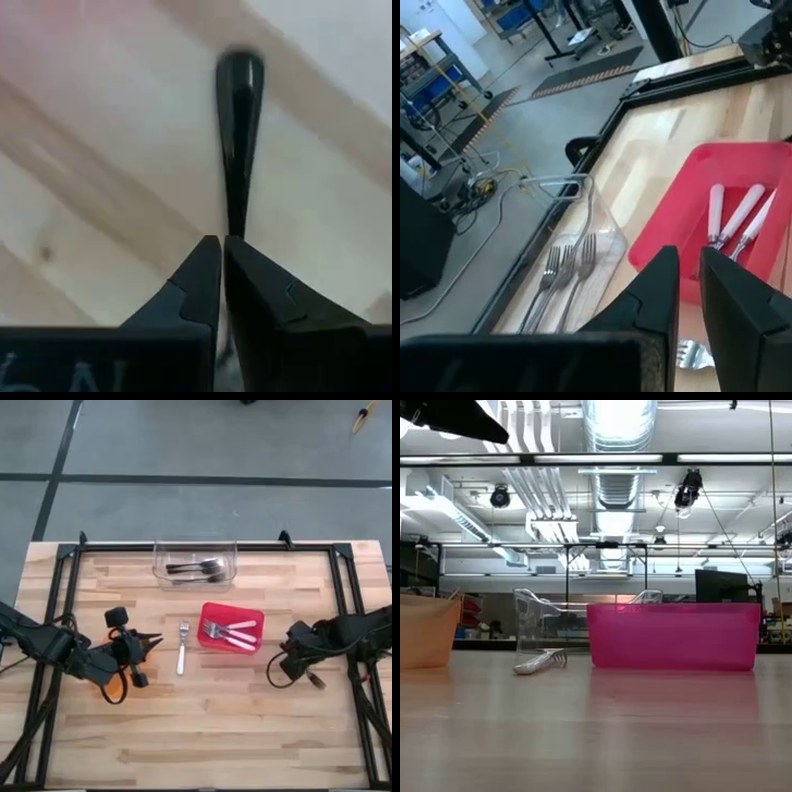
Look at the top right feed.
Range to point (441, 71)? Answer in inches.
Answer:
176.9 in
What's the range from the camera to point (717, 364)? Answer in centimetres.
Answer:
7.9 cm
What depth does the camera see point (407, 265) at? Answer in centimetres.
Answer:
224.5 cm
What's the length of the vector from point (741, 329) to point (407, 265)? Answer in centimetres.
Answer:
247.5 cm
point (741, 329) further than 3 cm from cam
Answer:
yes
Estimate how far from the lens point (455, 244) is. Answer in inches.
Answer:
105.1 in
